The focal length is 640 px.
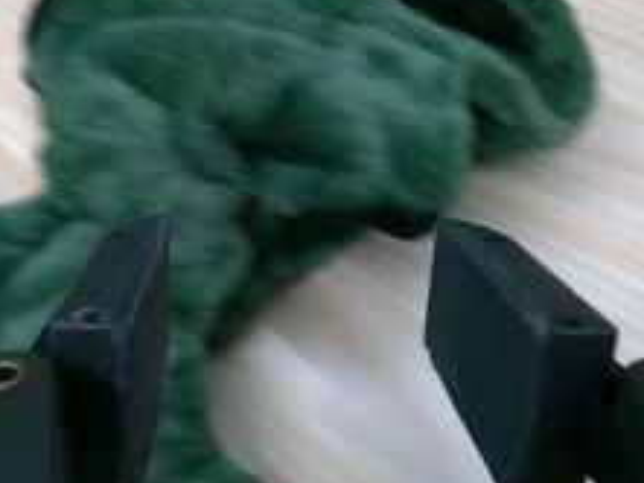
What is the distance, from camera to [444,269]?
96 millimetres

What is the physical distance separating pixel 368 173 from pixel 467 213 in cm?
6.0

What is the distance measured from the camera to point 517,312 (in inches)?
3.04

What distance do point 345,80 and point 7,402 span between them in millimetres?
121

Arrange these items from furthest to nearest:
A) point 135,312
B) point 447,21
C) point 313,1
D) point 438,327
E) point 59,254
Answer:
point 447,21 → point 313,1 → point 59,254 → point 438,327 → point 135,312

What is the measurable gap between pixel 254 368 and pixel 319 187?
0.055 meters

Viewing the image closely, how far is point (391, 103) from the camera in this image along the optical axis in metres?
0.159

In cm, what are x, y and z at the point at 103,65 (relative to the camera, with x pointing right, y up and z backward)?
(-6.1, 4.9, -17.0)

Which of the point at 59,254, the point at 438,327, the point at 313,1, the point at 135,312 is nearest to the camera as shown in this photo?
the point at 135,312

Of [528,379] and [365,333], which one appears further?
[365,333]

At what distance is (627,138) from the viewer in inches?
8.71

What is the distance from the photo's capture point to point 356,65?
164 millimetres

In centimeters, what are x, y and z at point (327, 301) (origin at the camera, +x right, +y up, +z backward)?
(0.1, -1.7, -18.9)

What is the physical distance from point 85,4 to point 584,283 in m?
0.173

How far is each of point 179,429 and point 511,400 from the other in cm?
9.5

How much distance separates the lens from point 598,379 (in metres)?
0.073

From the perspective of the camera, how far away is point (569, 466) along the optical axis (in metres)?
0.077

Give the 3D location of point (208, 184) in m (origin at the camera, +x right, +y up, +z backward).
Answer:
(-0.030, 0.015, -0.163)

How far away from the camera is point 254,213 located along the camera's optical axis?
0.172m

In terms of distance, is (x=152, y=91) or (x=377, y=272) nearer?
(x=152, y=91)

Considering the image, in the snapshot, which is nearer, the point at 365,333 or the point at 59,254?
the point at 59,254

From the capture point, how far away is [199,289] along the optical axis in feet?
0.530
